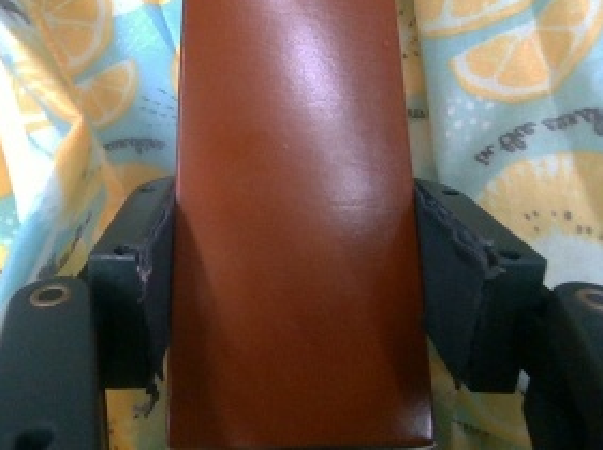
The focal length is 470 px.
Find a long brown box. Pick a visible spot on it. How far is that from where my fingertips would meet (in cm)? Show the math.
Where the fingertips would meet: pixel (282, 219), depth ~ 11.2 cm
Long brown box: pixel (299, 358), depth ~ 7.9 cm
Ahead = object depth - fingertip depth = 7.9 - 11.2 = -3.3 cm
Right of the fingertips ~ 0.0 cm
Down from the fingertips ~ 2.2 cm
Distance = sqrt(ahead**2 + right**2 + down**2) = sqrt((-3.3)**2 + 0.0**2 + 2.2**2) = 4.0 cm
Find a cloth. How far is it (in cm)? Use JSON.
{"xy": [18, 172], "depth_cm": 13.1}
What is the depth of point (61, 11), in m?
0.165
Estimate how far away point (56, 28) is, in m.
0.164
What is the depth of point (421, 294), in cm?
8.6
